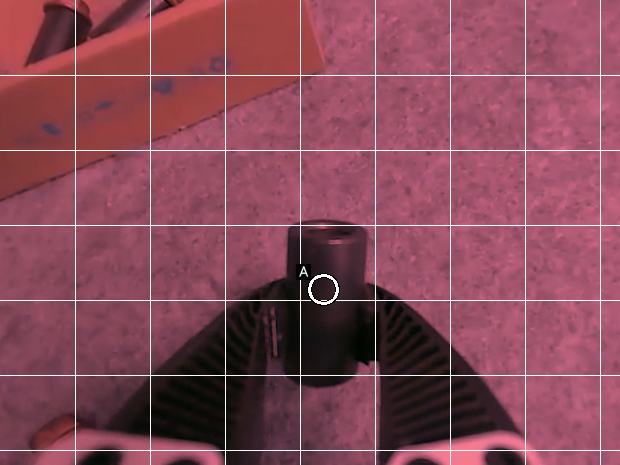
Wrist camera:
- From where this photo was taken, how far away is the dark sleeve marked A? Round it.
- I'd estimate 11 cm.
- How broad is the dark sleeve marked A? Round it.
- Best guess: 2 cm.
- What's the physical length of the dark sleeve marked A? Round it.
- It's about 4 cm long.
